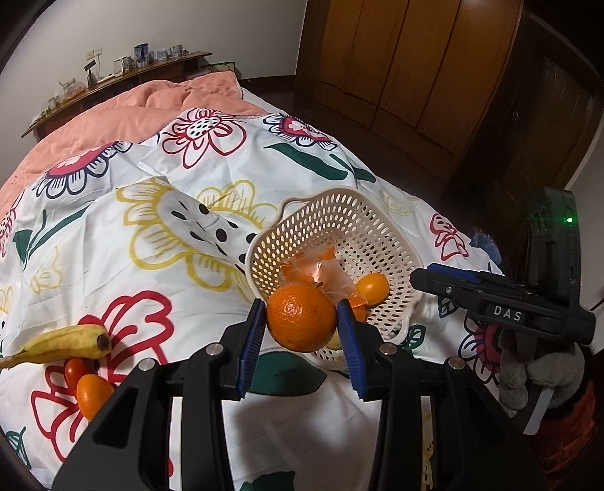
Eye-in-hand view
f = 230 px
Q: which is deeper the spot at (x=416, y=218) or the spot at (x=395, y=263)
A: The spot at (x=416, y=218), I'd say.
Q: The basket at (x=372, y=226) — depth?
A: Roughly 27.1 cm from the viewpoint.
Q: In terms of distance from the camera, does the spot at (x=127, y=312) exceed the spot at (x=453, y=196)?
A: no
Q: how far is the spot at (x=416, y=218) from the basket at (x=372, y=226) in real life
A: Close to 18.2 cm.
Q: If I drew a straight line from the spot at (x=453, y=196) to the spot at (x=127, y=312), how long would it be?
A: 201.3 cm or so.
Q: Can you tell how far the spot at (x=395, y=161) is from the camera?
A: Close to 169.6 cm.
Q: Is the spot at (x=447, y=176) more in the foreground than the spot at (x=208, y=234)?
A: no
